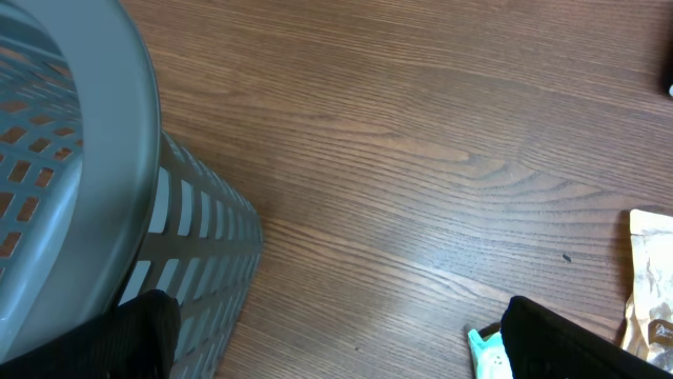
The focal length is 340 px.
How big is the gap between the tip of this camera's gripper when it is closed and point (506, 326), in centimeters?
4.9

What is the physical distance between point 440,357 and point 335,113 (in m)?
0.268

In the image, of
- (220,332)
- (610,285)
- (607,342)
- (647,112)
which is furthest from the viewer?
(647,112)

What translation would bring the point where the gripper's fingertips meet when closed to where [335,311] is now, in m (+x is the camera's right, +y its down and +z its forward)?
(-0.001, 0.086, 0.243)

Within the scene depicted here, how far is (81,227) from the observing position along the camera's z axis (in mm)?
82

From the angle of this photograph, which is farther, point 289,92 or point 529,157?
point 289,92

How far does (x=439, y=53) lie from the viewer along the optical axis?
37.8cm

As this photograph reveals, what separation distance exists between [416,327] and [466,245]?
3.67 inches

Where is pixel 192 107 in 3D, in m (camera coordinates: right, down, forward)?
(-0.169, -0.096, 0.394)

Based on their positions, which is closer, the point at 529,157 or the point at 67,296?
the point at 67,296

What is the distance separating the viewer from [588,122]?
0.348 meters

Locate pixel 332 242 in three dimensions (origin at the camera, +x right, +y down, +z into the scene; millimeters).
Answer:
(-6, 53, 350)

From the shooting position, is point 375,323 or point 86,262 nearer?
point 86,262

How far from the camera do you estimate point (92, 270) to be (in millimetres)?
79

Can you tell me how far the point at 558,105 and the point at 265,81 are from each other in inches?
12.55

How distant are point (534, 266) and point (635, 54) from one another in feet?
0.825

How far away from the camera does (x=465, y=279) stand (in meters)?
0.332

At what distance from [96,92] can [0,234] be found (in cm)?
30.0

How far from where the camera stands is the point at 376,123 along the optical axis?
14.53 inches

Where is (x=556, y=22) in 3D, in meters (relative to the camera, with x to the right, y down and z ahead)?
(0.240, -0.185, 0.372)

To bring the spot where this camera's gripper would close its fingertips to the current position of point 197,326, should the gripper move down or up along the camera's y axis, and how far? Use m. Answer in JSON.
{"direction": "down", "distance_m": 0.046}

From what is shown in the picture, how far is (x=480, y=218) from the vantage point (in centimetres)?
34.1

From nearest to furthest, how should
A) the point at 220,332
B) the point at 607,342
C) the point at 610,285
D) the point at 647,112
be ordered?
the point at 607,342 → the point at 220,332 → the point at 610,285 → the point at 647,112

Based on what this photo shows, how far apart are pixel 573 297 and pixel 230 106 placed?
1.323 feet

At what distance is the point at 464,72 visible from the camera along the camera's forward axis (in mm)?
371

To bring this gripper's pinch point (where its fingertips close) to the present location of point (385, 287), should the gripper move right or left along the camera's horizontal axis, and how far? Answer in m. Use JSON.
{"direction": "right", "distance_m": 0.048}

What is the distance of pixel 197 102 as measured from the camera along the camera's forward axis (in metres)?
0.395
